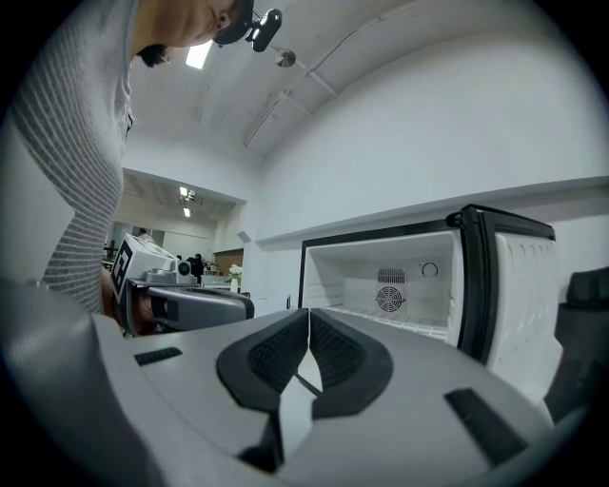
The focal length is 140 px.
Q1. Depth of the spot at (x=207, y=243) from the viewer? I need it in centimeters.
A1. 515.7cm

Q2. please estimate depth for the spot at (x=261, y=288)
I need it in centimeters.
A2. 212.2cm

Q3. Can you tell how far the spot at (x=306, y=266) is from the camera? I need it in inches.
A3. 16.8in

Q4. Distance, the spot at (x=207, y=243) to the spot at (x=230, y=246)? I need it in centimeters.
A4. 240.7cm

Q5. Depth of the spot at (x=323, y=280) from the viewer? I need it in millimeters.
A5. 460mm

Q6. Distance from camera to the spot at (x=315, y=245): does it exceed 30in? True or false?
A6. false

